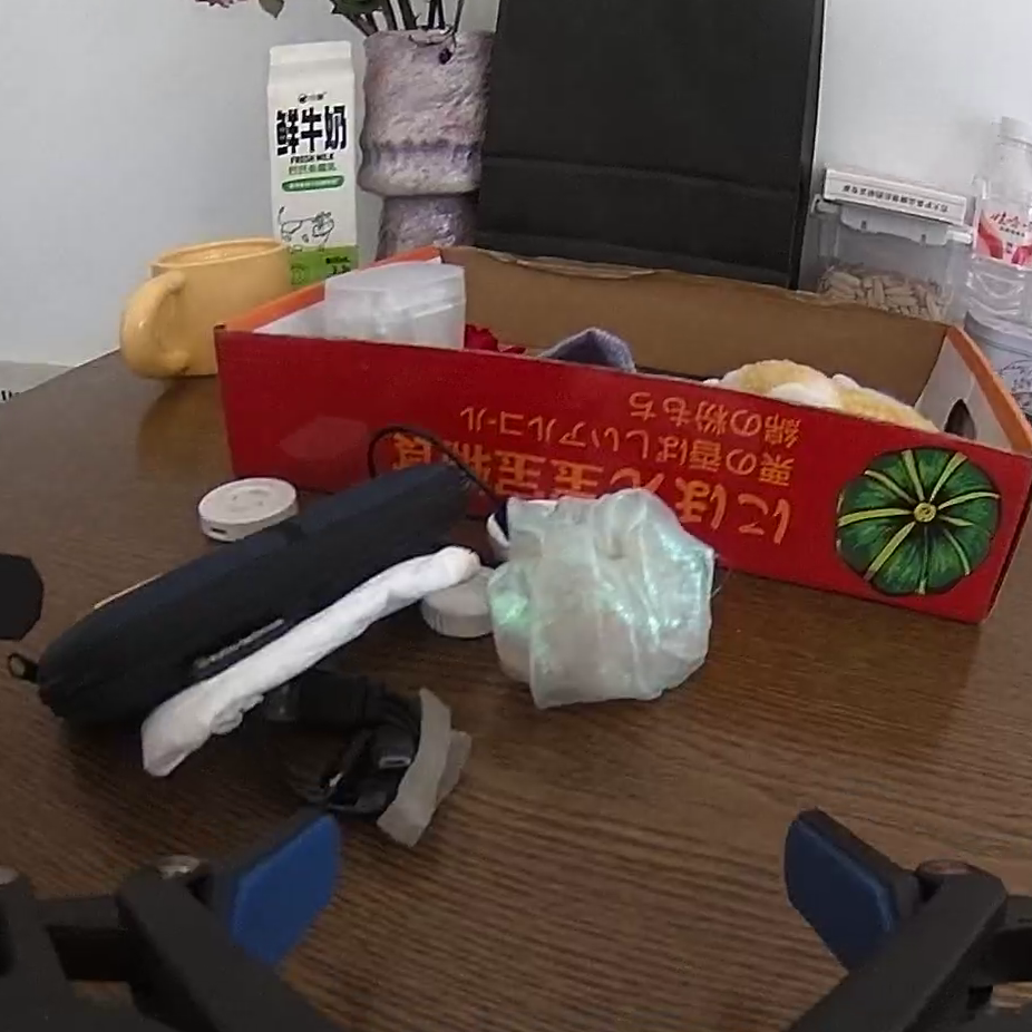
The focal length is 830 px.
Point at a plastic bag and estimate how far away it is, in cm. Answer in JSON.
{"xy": [605, 588], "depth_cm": 20.9}
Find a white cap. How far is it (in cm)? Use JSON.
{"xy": [259, 503], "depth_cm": 31.4}
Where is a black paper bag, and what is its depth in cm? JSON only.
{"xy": [654, 70], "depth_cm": 51.1}
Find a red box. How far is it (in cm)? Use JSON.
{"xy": [797, 493], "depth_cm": 28.0}
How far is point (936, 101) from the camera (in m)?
0.529
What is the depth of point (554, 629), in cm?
21.2
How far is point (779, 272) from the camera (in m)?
0.558
